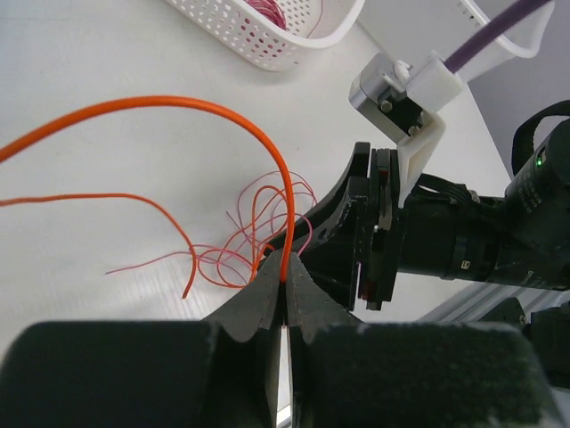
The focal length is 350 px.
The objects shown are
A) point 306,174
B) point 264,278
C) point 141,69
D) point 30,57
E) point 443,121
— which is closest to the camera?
point 264,278

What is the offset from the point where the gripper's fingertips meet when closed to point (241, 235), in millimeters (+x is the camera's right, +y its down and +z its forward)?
(-47, 0, 226)

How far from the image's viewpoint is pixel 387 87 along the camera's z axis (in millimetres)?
173

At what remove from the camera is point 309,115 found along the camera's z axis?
0.46 meters

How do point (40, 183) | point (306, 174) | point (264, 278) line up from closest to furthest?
point (264, 278) → point (40, 183) → point (306, 174)

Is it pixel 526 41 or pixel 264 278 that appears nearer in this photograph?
pixel 264 278

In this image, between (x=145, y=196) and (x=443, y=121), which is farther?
(x=145, y=196)

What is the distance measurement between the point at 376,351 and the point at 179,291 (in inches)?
12.81

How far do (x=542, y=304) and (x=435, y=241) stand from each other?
52.0 cm

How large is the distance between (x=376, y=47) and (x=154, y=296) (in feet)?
1.62

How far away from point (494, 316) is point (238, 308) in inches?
21.68

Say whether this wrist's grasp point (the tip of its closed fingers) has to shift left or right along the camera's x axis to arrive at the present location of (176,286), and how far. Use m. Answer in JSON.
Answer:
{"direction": "left", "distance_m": 0.104}

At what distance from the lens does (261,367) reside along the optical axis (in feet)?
0.16

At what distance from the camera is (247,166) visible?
40.0cm

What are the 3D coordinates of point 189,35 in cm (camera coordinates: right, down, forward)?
(-11.5, -21.7, 40.8)

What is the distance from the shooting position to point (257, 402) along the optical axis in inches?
2.41

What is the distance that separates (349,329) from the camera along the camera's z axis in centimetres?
3.4

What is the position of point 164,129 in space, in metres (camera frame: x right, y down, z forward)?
(-0.129, -0.094, 0.367)

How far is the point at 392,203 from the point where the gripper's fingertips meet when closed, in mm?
82

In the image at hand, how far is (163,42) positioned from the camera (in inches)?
15.41

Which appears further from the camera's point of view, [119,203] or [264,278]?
[119,203]

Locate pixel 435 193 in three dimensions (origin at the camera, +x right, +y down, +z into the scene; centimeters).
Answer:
(9.4, -1.6, 22.0)

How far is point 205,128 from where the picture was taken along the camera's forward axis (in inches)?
15.26

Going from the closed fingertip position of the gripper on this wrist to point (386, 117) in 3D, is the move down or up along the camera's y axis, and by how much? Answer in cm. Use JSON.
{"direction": "up", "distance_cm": 7.0}

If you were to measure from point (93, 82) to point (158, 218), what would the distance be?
0.496ft

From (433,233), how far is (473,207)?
0.03 m

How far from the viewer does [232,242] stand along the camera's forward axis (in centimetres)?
36.9
